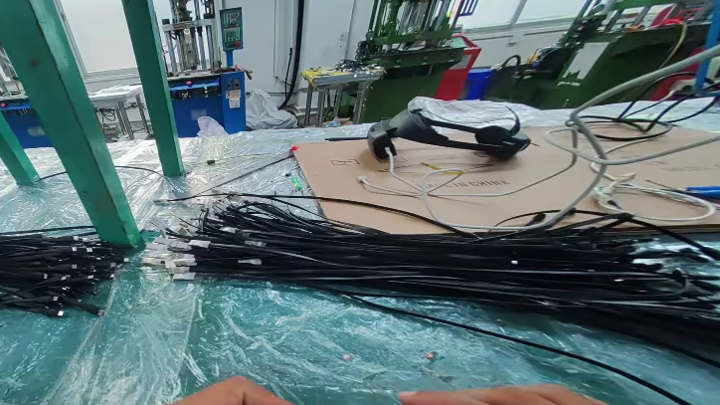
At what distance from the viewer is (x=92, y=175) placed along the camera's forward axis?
265 mm

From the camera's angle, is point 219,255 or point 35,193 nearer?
point 219,255

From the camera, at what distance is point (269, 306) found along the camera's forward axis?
306 mm

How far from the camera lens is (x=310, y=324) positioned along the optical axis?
0.967 feet

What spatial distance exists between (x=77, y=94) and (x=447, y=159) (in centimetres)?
70.3

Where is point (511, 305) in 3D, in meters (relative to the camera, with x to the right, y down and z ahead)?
(0.134, 0.136, 0.380)

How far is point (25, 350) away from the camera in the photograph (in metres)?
0.168

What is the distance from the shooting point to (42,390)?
144 millimetres

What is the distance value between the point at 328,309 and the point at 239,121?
3.020 metres

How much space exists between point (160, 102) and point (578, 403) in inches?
26.58

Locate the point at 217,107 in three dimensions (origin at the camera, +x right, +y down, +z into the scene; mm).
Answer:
(-1248, -1220, 2901)

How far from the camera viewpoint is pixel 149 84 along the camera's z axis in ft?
1.666

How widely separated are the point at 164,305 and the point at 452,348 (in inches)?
10.59

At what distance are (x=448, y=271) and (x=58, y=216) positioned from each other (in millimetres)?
611

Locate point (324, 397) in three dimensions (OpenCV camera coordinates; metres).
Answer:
(-0.016, 0.194, 0.222)

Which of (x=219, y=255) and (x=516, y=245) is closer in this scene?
(x=219, y=255)

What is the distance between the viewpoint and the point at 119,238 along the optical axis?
0.313 metres

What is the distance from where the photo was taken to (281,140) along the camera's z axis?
3.123ft

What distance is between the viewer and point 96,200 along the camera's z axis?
28.0 centimetres

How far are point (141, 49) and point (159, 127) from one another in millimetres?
157
